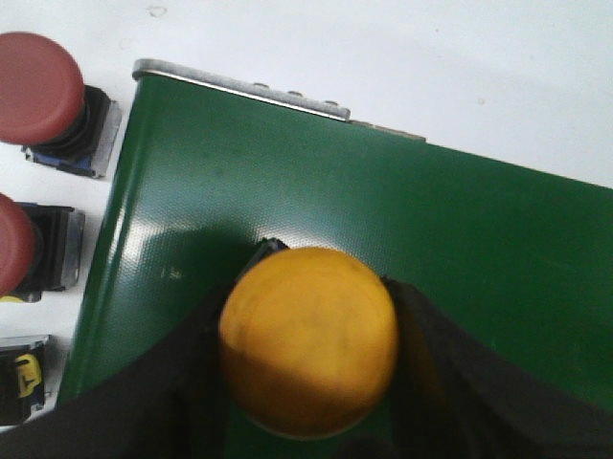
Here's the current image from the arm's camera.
**Question:** I need to know: is the spot at (432, 109) over 7.1 inches from the camera?
**Answer:** yep

**Question:** Of the spot at (331, 382) and the spot at (303, 30), which lies nearer to the camera?
**Answer:** spot at (331, 382)

**Question:** Of the spot at (262, 257) and the spot at (82, 135), which lies nearer to the camera?
**Answer:** spot at (262, 257)

**Question:** Give the 3D distance separating the spot at (432, 109) and the spot at (82, 135). I need it in inches.
**Answer:** 7

**Question:** What is the true 3D distance from the spot at (262, 257) to the spot at (331, 382), in inches?
**Answer:** 2

**Question:** camera to the spot at (307, 371) distance pls
I need it in inches.
**Answer:** 4

**Question:** In this picture, how far from the camera is the spot at (366, 112), in inches?
**Answer:** 10

